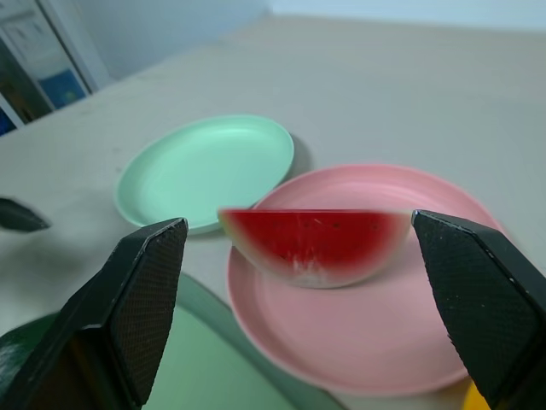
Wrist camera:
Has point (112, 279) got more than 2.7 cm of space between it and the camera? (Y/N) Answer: Y.
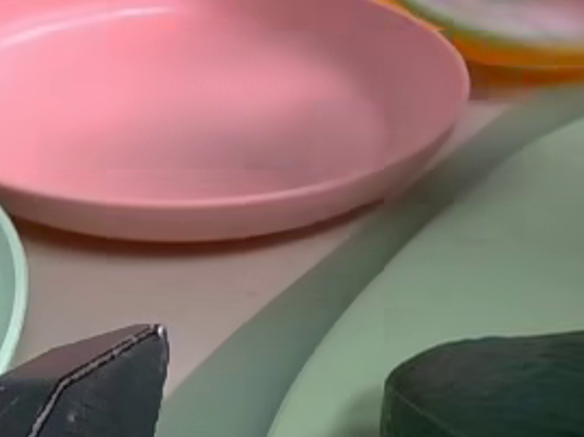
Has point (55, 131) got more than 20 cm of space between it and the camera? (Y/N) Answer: Y.
